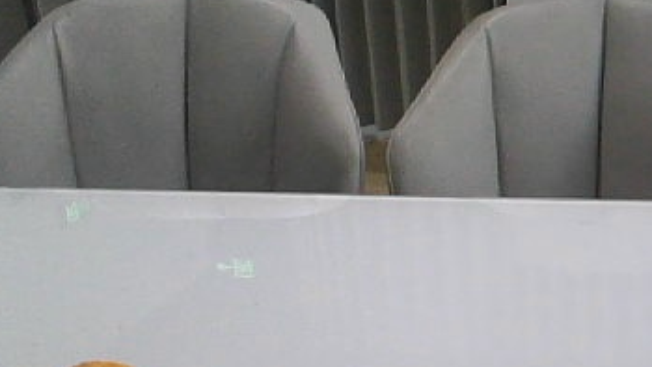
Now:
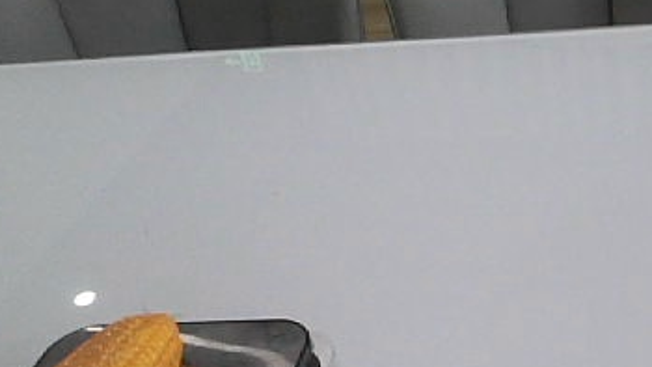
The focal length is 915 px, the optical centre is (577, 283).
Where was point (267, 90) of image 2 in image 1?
[262, 224]
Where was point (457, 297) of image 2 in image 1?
out of view
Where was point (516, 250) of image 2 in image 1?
[489, 365]
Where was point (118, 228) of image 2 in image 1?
[92, 322]
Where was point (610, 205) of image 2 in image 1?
[585, 335]
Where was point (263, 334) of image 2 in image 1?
out of view
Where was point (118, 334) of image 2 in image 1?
out of view
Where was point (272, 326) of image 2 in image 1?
out of view
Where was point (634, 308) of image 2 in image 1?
out of view
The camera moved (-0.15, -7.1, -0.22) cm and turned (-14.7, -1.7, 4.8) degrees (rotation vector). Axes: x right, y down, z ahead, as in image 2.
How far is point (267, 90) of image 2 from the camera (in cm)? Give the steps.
Same point in image 1: (262, 224)
Lens distortion: small
Without the rotation = (262, 224) rotated by (14.7, 1.7, -4.8) degrees = (264, 8)
Shift in y = 8 - 90 = -82 px
Pixels from centre = 8 - 283 = -275 px
Depth = (focal length · move down - pixels from centre · move ahead) / shift = (915 · (-7.1) - (-275) · (-0.22)) / (-82) = (-6496.5 - 60.5) / (-82) = -6557 / (-82) = 80.0 cm
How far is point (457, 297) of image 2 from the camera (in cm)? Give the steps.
Same point in image 1: out of view, so can't triangulate
Estimated depth ≈ 53.2 cm
